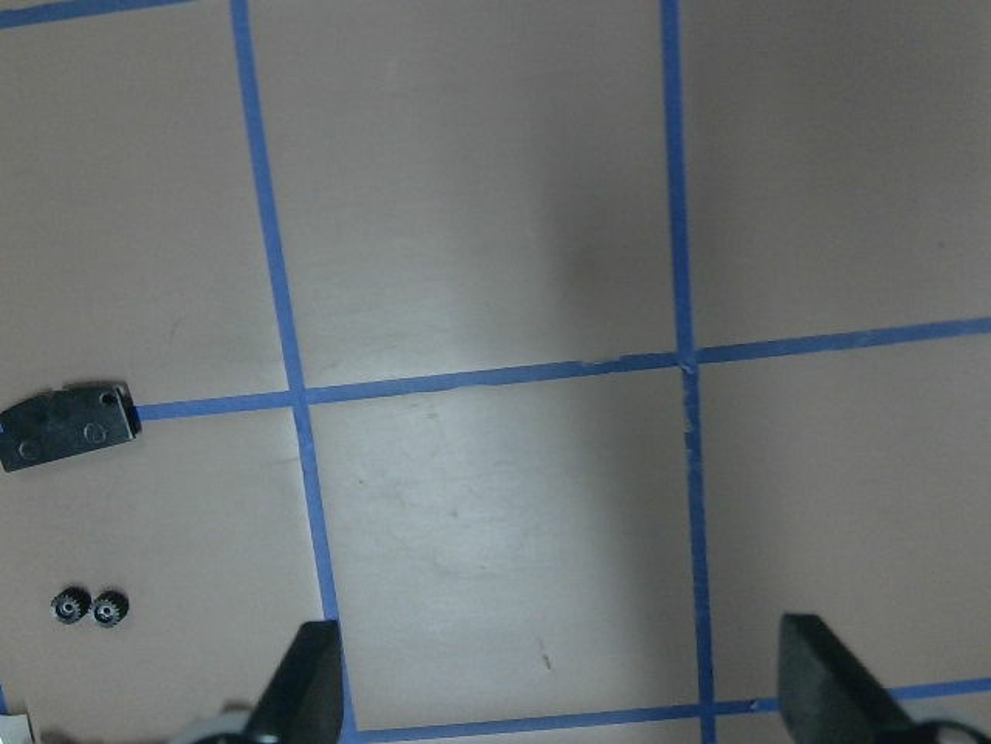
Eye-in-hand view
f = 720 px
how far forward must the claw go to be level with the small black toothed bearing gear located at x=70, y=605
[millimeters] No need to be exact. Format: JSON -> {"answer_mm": 299}
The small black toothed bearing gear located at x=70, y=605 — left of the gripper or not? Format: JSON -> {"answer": true}
